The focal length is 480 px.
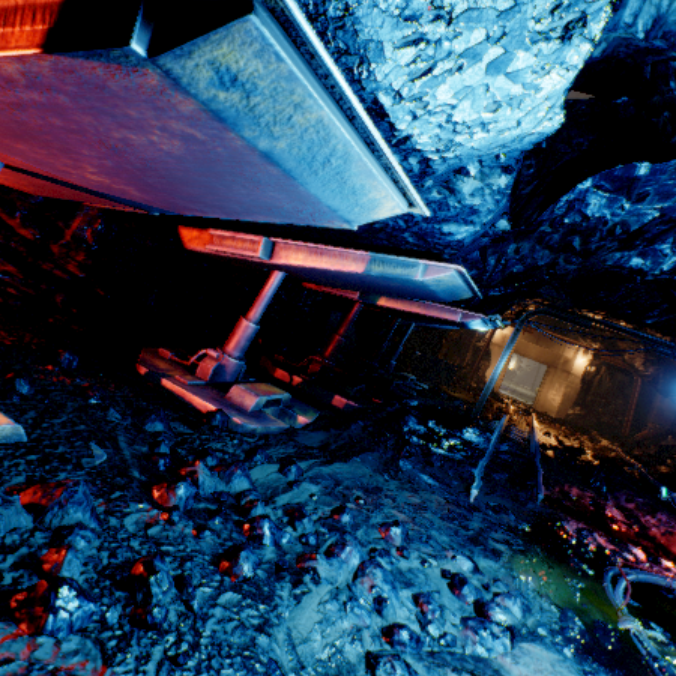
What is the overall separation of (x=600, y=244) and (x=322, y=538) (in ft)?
14.2

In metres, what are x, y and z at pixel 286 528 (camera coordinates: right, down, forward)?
(-0.35, 1.29, 3.51)

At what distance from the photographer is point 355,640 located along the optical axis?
271 centimetres

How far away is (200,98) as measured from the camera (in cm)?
133

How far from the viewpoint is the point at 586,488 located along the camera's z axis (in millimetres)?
9025

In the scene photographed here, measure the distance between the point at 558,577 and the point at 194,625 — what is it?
12.8ft

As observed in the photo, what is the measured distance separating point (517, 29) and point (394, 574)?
132 inches

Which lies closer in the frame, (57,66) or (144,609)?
(57,66)

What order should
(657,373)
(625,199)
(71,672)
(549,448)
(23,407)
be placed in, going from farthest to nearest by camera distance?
1. (657,373)
2. (549,448)
3. (625,199)
4. (23,407)
5. (71,672)

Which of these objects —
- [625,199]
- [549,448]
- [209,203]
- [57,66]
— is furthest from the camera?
[549,448]

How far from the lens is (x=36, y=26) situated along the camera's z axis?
1.23 metres

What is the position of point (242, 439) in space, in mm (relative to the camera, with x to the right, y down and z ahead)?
(-887, 917, 4677)

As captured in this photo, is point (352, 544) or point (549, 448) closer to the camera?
point (352, 544)

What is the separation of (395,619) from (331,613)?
19.0 inches

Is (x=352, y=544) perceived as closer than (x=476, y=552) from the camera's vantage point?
Yes

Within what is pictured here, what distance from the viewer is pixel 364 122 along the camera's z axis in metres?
1.54

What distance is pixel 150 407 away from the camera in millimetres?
4355

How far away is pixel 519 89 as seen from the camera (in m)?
1.73

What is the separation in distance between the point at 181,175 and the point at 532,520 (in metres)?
5.82

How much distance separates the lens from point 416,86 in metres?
1.60

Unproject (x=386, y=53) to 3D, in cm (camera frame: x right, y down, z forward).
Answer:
(16, -90, 142)

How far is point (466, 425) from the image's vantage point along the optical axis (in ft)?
37.0

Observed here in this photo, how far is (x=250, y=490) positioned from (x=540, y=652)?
7.06ft
